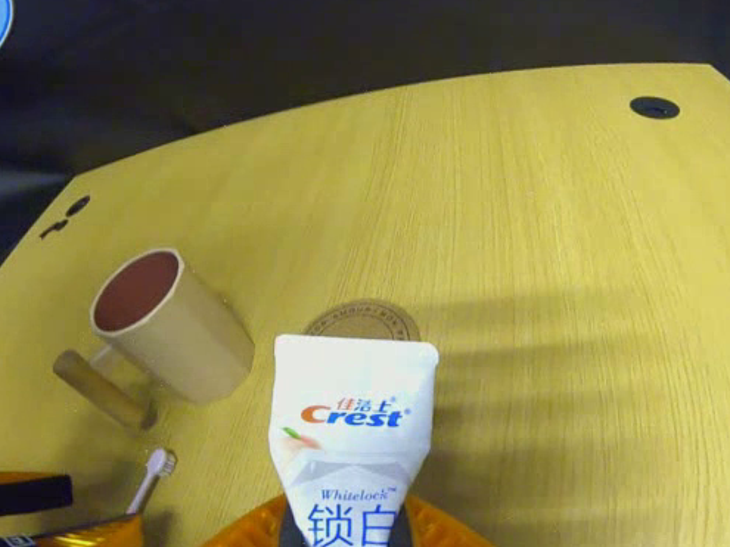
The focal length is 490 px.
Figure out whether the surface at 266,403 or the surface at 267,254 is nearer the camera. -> The surface at 266,403
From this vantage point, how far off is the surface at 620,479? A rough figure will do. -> 0.20 meters
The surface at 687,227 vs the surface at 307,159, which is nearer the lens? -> The surface at 687,227
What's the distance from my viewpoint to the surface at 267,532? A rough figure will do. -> 0.11 meters
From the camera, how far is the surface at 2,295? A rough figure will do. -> 0.58 meters
